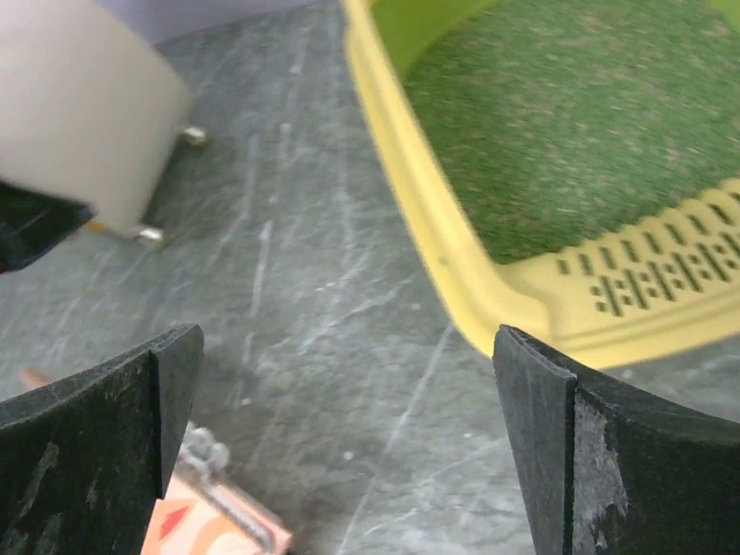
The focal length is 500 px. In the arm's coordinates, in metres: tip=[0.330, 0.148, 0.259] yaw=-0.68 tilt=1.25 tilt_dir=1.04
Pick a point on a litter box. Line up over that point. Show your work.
Litter box: at (733, 259)
Spot straight below the gripper: (495, 409)
Error right in the picture ≈ 0.141 m
Error up in the picture ≈ 0.061 m
Picture right, in the arm's axes = (cos(yaw), sin(yaw)) = (cos(-0.68), sin(-0.68)) = (0.778, -0.629)
Picture up, in the arm's axes = (-sin(yaw), cos(yaw)) = (0.629, 0.778)
Move = error right · picture right + error up · picture up = 0.141 · (0.778, -0.629) + 0.061 · (0.629, 0.778) = (0.148, -0.041) m
New position = tip + move = (0.330, 0.148) + (0.148, -0.041) = (0.478, 0.107) m
Distance to move = √(0.148² + (-0.041)²) = 0.154 m
Lined up before the move (within 0.02 m)? 0.154 ≥ 0.02, so no
